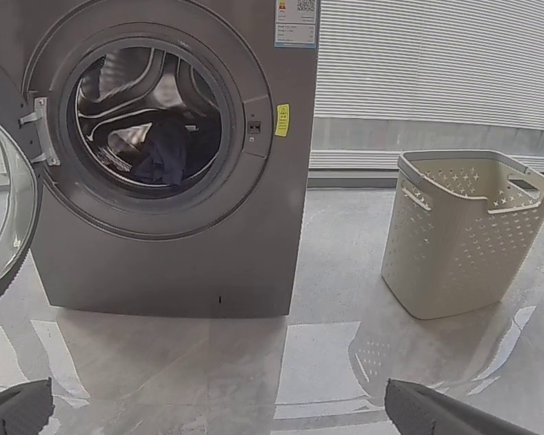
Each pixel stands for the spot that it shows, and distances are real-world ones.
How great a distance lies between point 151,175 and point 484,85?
1.448m

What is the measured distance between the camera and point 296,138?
0.609m

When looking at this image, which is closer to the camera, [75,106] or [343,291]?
[75,106]

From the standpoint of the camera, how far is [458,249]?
0.750m

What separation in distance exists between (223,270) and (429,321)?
0.533 metres

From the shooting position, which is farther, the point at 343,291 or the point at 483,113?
the point at 483,113

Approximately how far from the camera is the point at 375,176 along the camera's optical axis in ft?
4.961

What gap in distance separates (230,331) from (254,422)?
23.0 cm

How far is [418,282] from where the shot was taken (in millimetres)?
833

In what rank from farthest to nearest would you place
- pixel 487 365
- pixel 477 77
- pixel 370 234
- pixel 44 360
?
pixel 477 77, pixel 370 234, pixel 487 365, pixel 44 360

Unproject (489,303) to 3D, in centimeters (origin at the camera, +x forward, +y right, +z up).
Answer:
(91.0, 59.9, -23.4)

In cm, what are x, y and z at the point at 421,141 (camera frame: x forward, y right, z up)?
(151.5, 65.7, 32.3)

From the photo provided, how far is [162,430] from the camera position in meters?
0.575

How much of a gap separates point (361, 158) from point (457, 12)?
2.319 feet

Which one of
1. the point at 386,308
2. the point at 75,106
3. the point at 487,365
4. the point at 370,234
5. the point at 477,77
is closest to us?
the point at 75,106

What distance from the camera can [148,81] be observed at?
59.3cm

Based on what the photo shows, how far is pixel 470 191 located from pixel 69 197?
103.6 centimetres

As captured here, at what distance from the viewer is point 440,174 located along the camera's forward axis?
93.9cm

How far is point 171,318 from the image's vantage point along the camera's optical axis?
0.810 m

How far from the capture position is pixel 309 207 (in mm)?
1330

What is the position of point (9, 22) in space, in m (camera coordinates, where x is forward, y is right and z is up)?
(0.441, -0.420, 0.325)

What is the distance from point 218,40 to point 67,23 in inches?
9.81

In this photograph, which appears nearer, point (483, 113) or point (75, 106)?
point (75, 106)
